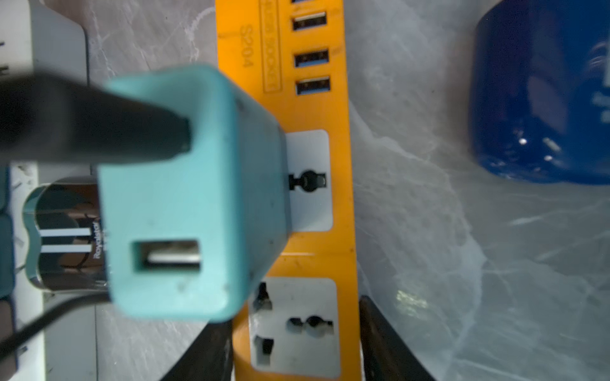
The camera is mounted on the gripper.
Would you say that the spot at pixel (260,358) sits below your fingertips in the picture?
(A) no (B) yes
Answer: B
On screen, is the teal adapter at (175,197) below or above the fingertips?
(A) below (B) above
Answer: B
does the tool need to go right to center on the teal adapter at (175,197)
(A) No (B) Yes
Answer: A
